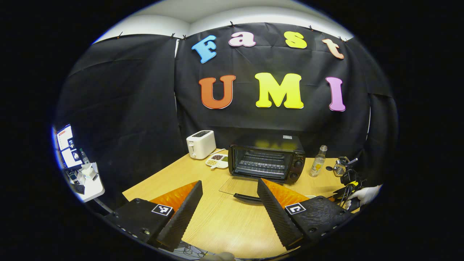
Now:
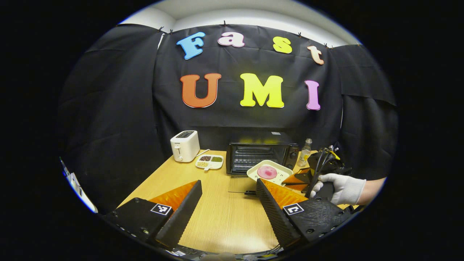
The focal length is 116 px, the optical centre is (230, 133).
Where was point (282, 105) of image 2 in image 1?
[301, 105]
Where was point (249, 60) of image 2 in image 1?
[263, 59]
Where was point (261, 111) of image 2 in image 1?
[278, 112]
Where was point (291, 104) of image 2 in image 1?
[312, 105]
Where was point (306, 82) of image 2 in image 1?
[327, 79]
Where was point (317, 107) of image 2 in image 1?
[342, 108]
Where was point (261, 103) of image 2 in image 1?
[277, 104]
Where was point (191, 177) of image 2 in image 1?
[198, 174]
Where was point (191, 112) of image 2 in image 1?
[210, 113]
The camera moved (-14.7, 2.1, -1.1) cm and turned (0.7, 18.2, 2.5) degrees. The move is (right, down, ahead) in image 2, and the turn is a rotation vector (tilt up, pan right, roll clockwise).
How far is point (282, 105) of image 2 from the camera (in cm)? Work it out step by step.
Same point in image 1: (301, 105)
Lens distortion: too large to triangulate
Depth ≈ 78.5 cm
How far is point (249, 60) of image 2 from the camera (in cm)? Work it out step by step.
Same point in image 1: (263, 59)
Lens distortion: too large to triangulate
Depth ≈ 69.4 cm
